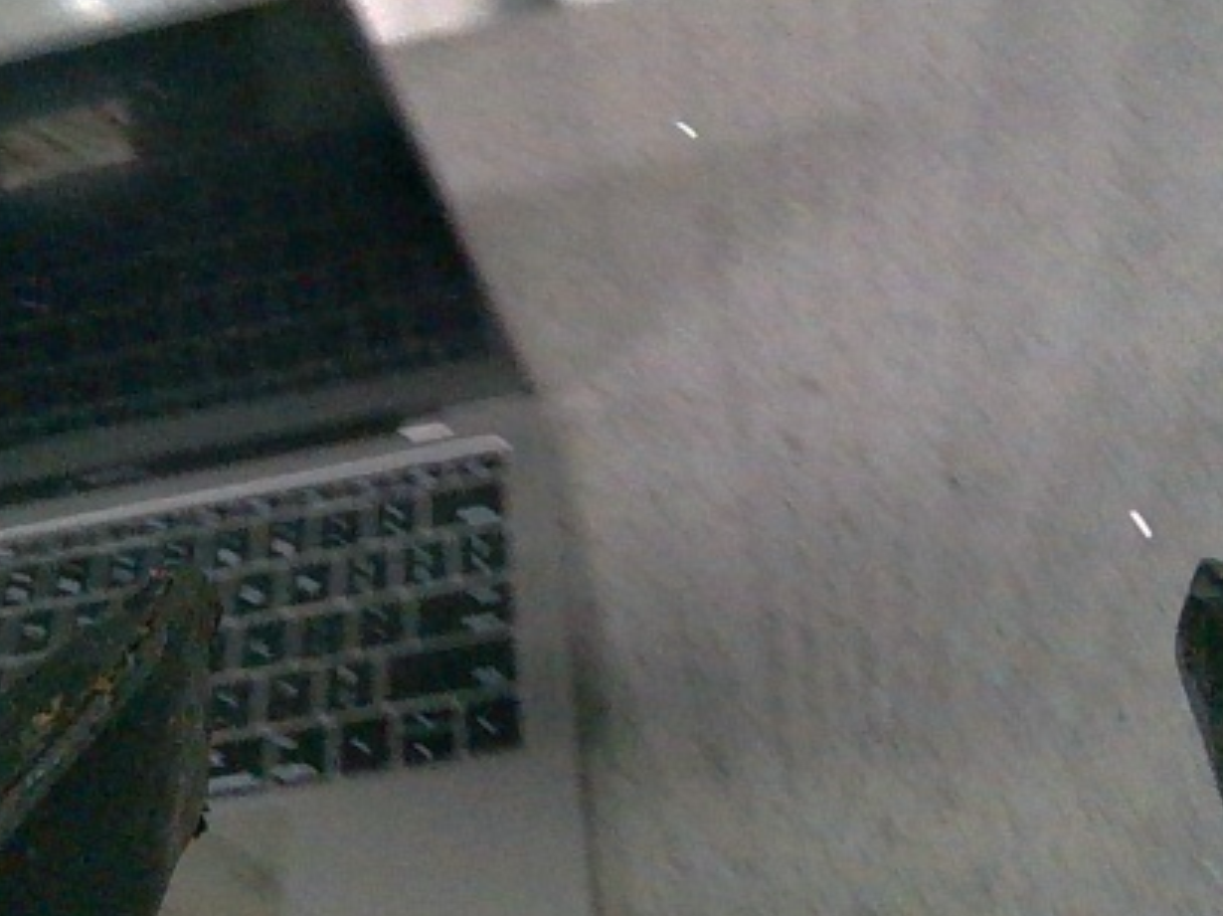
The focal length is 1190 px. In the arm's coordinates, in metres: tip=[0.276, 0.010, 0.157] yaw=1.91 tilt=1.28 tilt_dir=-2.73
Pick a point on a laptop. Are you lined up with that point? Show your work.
Laptop: pixel (198, 326)
Where the gripper would land if lowered straight down: below the picture
Error right in the picture ≈ -0.149 m
Error up in the picture ≈ 0.182 m
Picture right, in the arm's axes = (cos(yaw), sin(yaw)) = (cos(1.91), sin(1.91)) = (-0.333, 0.943)
Picture up, in the arm's axes = (-sin(yaw), cos(yaw)) = (-0.943, -0.333)
Move = error right × picture right + error up × picture up = -0.149 × (-0.333, 0.943) + 0.182 × (-0.943, -0.333) = (-0.122, -0.201) m
Goal = tip + move = (0.276, 0.010) + (-0.122, -0.201) = (0.154, -0.191) m
Length of the move = √((-0.122)² + (-0.201)²) = 0.235 m
Lined up (within 0.02 m)? 0.235 ≥ 0.02, so no
